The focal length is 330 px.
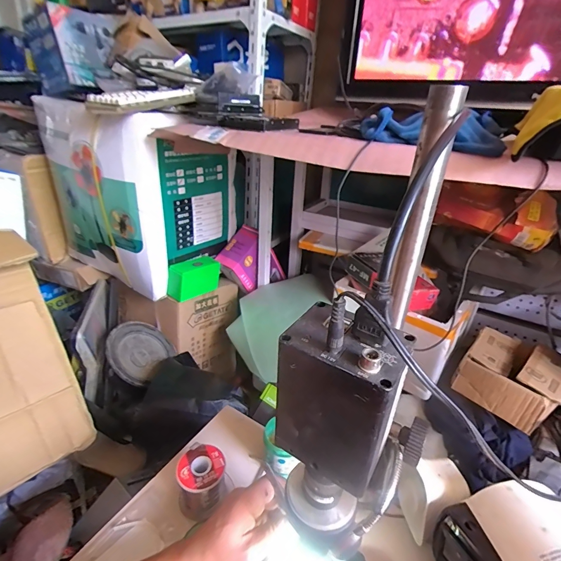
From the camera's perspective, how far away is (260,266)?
3.540ft

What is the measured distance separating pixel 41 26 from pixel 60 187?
0.41 m

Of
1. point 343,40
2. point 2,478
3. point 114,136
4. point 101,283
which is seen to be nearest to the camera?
point 2,478

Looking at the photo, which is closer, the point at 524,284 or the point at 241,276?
the point at 524,284

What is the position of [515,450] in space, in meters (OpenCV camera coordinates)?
(0.559, 0.406, 0.785)

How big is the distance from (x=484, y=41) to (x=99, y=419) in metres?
1.34

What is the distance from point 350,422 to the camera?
180 millimetres

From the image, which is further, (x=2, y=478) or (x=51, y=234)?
(x=51, y=234)

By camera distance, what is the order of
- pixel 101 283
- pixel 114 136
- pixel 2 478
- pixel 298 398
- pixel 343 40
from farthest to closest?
pixel 101 283, pixel 343 40, pixel 114 136, pixel 2 478, pixel 298 398

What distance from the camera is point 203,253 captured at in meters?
1.04

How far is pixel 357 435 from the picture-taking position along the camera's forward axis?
0.18 meters

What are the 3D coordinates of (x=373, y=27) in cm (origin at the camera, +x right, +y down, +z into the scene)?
(25.8, -70.2, 91.5)

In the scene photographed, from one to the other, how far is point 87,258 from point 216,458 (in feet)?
3.08

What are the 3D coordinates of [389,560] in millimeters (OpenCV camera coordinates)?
(132, 338, 398)

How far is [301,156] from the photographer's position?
0.60 meters

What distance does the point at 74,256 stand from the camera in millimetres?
1156

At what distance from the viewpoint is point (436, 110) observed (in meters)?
0.23

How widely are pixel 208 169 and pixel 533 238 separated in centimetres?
86.3

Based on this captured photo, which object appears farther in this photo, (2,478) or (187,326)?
(187,326)

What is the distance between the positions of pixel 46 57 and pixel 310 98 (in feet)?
2.76

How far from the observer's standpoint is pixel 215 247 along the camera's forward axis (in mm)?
1075

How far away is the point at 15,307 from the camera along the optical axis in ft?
2.29

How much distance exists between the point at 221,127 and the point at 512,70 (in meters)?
0.73
